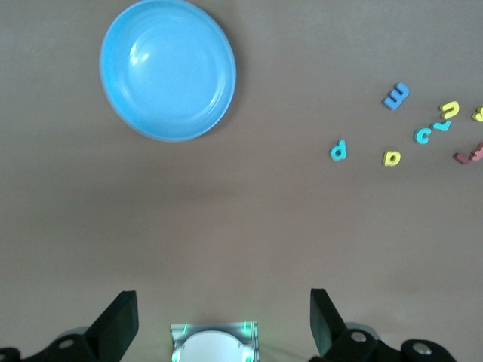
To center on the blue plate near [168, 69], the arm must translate left.
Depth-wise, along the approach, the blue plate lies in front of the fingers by 297 mm.
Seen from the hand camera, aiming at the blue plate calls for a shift up.
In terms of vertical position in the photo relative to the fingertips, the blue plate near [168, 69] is further up.
